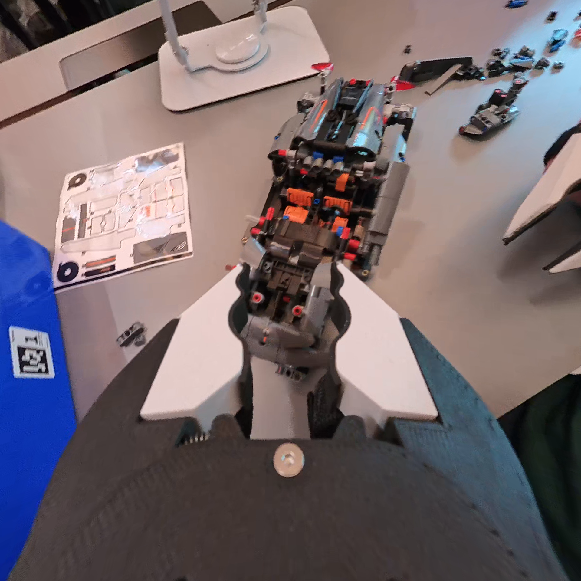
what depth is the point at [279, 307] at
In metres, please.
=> 0.18 metres
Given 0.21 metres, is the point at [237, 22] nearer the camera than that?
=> nope
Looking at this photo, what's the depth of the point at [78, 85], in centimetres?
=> 36 centimetres
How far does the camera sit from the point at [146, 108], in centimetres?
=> 33 centimetres
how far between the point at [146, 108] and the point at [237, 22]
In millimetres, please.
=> 199 millimetres
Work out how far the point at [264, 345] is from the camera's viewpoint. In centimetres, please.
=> 17 centimetres
